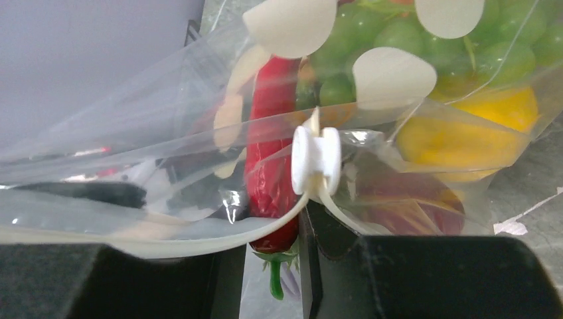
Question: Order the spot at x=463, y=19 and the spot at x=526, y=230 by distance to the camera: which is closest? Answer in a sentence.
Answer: It looks like the spot at x=463, y=19 is nearer.

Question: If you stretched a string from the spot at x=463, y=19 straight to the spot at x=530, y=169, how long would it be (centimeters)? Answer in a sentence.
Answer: My estimate is 14.7 cm.

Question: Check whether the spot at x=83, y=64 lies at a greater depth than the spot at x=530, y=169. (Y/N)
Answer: Y

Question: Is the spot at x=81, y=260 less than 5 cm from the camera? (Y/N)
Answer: Y

